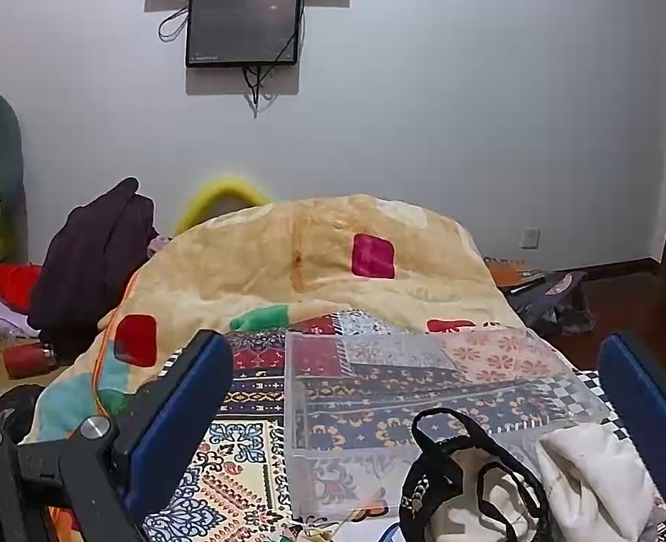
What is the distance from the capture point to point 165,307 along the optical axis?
0.738 meters

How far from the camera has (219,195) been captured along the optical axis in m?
1.587

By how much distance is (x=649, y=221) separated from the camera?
1.903m

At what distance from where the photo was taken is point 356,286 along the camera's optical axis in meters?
0.771

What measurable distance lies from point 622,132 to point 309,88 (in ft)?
4.837

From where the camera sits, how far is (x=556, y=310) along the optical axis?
1492 mm

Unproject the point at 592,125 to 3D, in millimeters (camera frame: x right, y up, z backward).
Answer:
(1159, 639, -1653)

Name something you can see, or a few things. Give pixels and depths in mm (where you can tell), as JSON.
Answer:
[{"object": "rumpled orange quilt", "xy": [309, 262], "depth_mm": 824}, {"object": "black-trimmed cream pouch", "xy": [474, 513], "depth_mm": 270}, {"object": "clear plastic box", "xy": [417, 391]}, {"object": "white cloth", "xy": [596, 499], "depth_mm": 225}]

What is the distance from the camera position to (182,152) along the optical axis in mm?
1535

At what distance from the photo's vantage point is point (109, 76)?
1383 mm

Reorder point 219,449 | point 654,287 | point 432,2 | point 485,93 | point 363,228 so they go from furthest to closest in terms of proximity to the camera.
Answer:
point 654,287, point 485,93, point 432,2, point 363,228, point 219,449

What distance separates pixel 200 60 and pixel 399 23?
73.8 centimetres

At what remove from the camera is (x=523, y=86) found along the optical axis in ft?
5.106

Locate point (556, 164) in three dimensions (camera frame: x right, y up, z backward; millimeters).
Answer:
(977, 456, -1711)

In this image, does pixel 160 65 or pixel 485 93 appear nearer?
pixel 160 65

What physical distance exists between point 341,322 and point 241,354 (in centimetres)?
16.5

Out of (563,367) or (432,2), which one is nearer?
(563,367)

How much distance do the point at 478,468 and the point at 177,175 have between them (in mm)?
1539
